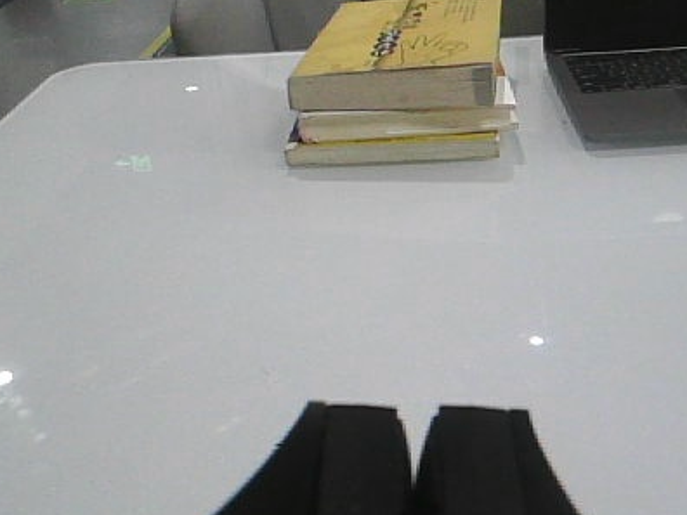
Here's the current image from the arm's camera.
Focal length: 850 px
Input: Less than 30 centimetres between the lens and point 512,215?
Output: No.
Input: How far from point 42,311 is point 333,330 (cm)? Roughly is fine.
Output: 17
Input: What is the distance between the camera and point 42,311 (cm)? Roughly is fine.
Output: 48
Input: how far is point 512,215 from point 405,378 in real life
Answer in cm. Roughly is fine.
Output: 17
Input: Range to point 405,378 (cm)? Roughly is fine.
Output: 39
